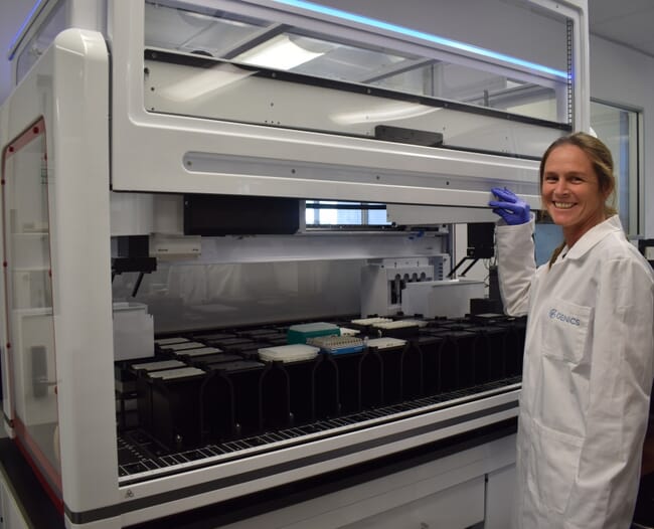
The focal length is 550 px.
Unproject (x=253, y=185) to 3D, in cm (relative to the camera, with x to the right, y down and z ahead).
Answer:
(-17, -18, 125)

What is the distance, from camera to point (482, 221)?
214 centimetres

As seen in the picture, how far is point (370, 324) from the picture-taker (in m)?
1.96

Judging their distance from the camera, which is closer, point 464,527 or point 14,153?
point 14,153

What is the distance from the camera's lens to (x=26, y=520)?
4.13ft

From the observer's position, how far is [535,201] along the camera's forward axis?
1.99 meters

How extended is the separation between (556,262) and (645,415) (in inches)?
17.9

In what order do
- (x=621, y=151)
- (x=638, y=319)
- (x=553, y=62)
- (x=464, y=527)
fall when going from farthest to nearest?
(x=621, y=151) → (x=553, y=62) → (x=464, y=527) → (x=638, y=319)

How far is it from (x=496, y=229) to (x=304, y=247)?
775mm

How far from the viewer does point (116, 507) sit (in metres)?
1.04

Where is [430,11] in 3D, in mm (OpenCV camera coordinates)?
(334, -819, 1772)

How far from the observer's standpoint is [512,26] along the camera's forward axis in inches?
80.5

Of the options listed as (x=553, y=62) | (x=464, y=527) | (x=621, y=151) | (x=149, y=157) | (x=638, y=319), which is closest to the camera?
(x=149, y=157)

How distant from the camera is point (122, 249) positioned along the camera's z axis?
59.2 inches

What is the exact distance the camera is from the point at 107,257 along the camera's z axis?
1.04m

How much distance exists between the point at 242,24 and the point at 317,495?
135cm

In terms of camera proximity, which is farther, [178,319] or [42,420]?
[178,319]

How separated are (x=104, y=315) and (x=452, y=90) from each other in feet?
5.27

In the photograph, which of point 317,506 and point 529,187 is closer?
point 317,506

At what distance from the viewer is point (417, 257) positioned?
2.64m

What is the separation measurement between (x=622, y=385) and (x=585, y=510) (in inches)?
12.4

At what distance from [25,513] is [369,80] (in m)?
1.80

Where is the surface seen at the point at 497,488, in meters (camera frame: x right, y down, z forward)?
(0.58, 0.76, 1.87)
